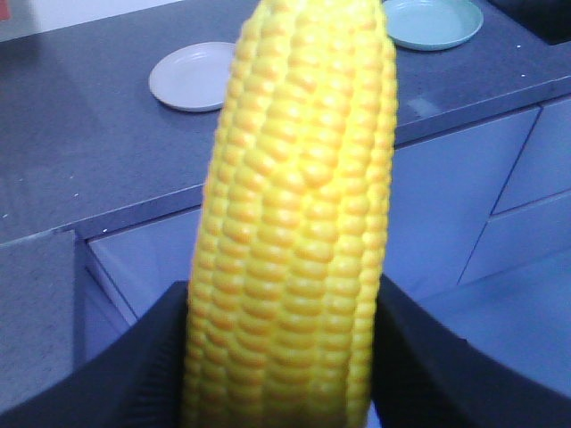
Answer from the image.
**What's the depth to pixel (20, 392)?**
about 47.0 cm

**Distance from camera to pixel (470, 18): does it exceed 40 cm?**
yes

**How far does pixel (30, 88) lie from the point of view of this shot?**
about 86.9 cm

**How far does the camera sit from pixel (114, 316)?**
about 66.7 cm

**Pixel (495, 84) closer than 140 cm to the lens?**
yes

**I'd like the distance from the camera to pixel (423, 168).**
about 84.5 cm

